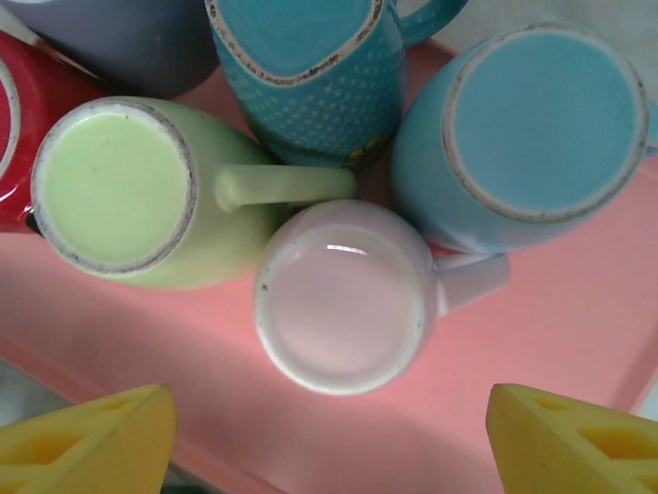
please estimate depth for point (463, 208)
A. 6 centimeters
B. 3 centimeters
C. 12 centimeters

C

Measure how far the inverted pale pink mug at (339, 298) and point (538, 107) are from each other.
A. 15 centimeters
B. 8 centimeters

B

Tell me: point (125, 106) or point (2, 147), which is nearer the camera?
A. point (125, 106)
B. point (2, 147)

A

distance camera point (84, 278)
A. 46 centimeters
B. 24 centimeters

B

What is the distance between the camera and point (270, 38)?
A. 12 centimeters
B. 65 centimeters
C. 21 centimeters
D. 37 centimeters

A

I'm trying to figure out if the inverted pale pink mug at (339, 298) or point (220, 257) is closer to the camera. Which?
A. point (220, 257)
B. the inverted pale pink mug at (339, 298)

B

